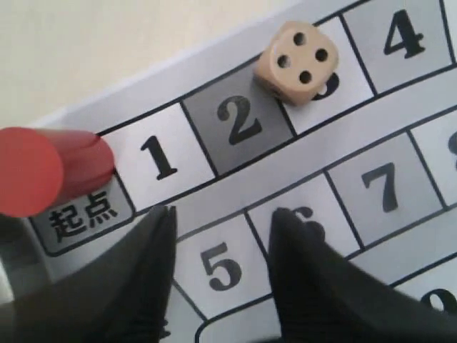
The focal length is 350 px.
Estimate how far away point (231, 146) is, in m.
0.18
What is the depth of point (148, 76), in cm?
18.0
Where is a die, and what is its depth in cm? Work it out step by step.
Pixel: (298, 61)
Endpoints: (270, 43), (326, 83)
Size in the image = sqrt((326 - 270)^2 + (83 - 43)^2) = 69 px
Physical size: about 2.9 cm
Distance = focal length * physical size / size in the image = 350 * 2.9 / 69 = 14.7 cm
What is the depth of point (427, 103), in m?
0.18
